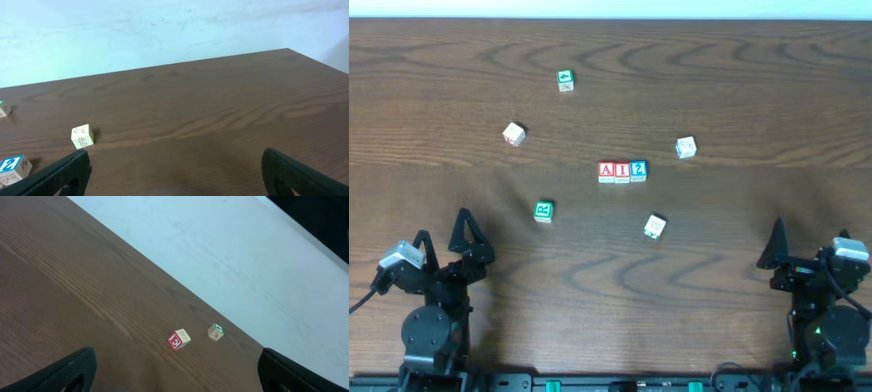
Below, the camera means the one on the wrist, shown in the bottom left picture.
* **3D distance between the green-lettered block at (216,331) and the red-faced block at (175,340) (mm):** 157
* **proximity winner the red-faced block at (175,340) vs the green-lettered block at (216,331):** red-faced block
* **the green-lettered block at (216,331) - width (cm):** 4.1
